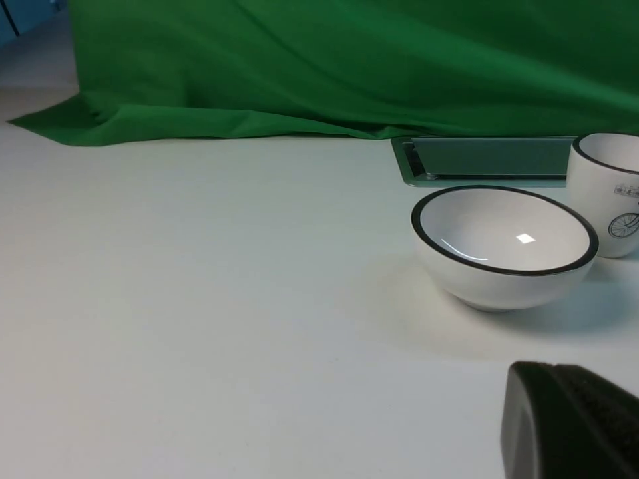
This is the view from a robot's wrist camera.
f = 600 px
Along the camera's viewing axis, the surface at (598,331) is 377 millimeters out.
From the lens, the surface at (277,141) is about 644 millimeters away.
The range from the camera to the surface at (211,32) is 616 millimeters.
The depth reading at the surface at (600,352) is 360 millimeters.
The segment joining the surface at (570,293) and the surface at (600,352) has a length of 61 millimeters.
